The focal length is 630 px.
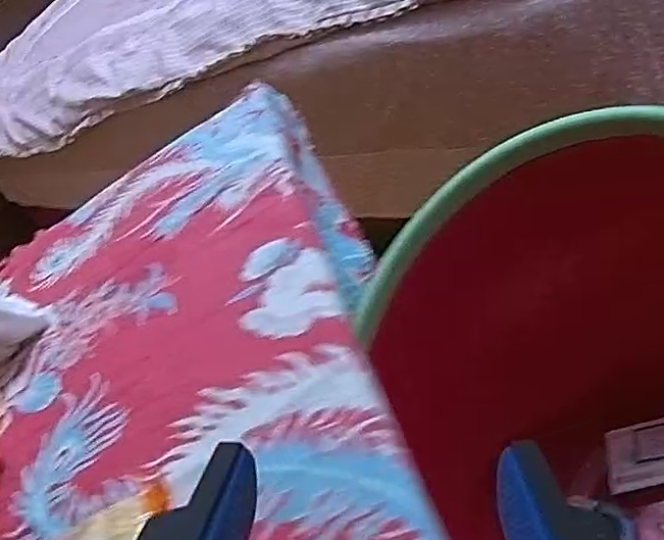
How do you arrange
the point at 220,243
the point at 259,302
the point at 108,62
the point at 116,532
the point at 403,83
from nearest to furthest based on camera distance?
the point at 116,532 → the point at 259,302 → the point at 220,243 → the point at 403,83 → the point at 108,62

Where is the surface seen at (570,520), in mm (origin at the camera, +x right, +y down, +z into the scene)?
(37, 39, 87)

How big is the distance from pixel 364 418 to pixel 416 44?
1.898 feet

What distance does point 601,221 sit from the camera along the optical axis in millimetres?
308

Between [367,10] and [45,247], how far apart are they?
478 millimetres

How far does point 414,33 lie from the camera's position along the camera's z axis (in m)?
0.689

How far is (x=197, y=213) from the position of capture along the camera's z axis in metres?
0.375

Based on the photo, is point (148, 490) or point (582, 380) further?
point (582, 380)

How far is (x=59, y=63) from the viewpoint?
1.396m

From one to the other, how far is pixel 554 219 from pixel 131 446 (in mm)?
239

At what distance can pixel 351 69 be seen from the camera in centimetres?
76.3

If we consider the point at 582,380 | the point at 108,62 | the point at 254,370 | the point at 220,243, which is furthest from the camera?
the point at 108,62

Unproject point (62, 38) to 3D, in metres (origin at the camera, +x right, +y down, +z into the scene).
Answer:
(-0.784, -0.671, 1.608)

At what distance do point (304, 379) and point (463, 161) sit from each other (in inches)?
23.10

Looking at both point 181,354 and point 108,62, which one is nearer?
point 181,354

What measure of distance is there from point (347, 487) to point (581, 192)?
0.199 metres

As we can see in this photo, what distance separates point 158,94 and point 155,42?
14.6 centimetres

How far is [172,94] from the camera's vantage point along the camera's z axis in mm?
986

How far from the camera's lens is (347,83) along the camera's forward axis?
77.9 centimetres

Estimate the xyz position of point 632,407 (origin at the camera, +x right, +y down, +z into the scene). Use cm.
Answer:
(21.2, 9.7, 39.9)

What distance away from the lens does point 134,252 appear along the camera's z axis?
385mm

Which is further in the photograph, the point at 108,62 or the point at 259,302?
the point at 108,62

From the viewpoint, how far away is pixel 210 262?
32.9cm
